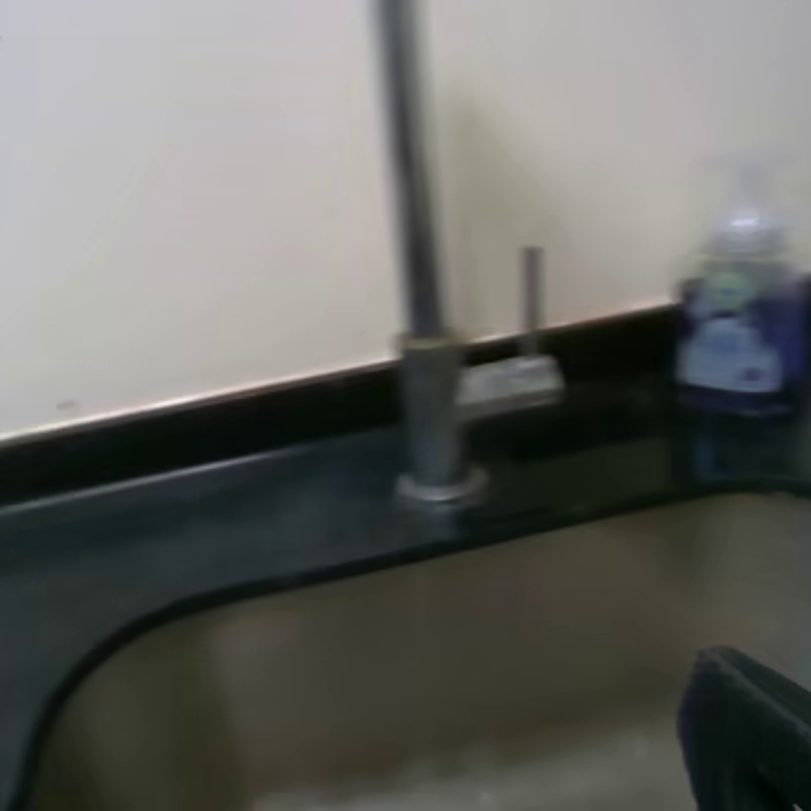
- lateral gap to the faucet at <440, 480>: right by 41 mm
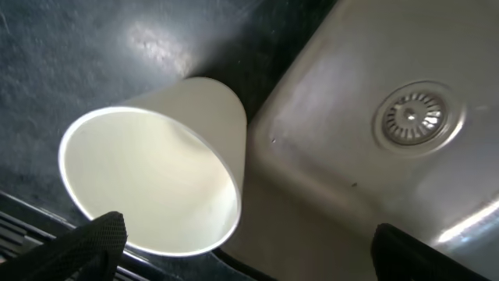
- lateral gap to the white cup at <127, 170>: left by 71 mm
